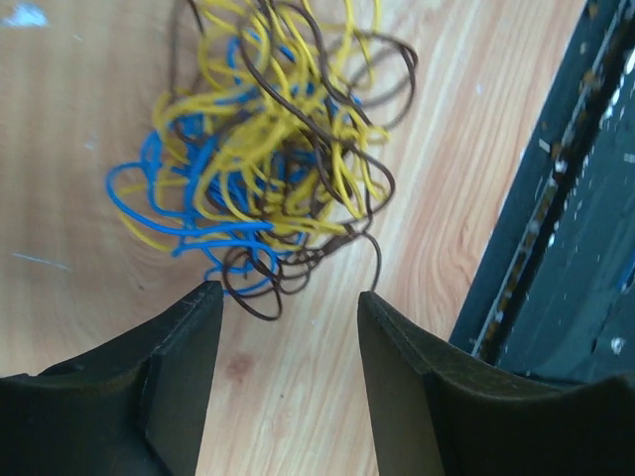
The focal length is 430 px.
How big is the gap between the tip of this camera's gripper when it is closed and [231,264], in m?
0.06

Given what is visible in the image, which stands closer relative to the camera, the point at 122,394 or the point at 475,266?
the point at 122,394

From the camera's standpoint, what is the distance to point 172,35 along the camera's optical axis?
16.2 centimetres

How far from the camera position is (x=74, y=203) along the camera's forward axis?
0.559 feet

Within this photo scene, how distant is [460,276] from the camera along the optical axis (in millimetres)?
236

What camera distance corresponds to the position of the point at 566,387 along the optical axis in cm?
27.7

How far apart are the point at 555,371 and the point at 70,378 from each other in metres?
0.29

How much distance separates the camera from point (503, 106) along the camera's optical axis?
0.695 feet

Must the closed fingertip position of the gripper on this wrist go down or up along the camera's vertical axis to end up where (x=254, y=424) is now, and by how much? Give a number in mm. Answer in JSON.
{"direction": "down", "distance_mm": 82}

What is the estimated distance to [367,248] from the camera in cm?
21.5

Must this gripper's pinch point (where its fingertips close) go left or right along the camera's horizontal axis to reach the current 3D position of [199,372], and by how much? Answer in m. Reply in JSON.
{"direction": "left", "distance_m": 0.021}

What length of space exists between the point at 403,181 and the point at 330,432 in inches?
5.82

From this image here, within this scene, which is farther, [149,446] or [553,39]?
[553,39]

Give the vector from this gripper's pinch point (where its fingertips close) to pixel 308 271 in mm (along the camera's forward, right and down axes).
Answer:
(59, 5, -4)

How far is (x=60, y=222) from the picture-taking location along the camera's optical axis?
0.17 metres

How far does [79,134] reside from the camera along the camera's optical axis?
163mm

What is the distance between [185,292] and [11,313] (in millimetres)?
74

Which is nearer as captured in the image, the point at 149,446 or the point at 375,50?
the point at 149,446

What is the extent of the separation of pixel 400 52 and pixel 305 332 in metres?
0.14

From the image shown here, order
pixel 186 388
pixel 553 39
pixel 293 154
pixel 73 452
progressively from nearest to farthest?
pixel 73 452 → pixel 186 388 → pixel 293 154 → pixel 553 39

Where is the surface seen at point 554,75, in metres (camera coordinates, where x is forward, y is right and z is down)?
(0.214, 0.114, -0.079)

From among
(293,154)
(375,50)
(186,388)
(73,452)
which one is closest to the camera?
(73,452)

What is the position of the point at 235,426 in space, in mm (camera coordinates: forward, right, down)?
(226, -44, 102)

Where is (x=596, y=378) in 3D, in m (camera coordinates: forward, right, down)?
(0.283, 0.179, 0.090)

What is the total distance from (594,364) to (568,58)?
187 millimetres

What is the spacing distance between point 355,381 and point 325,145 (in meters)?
0.15

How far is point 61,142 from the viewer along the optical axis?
0.16 meters
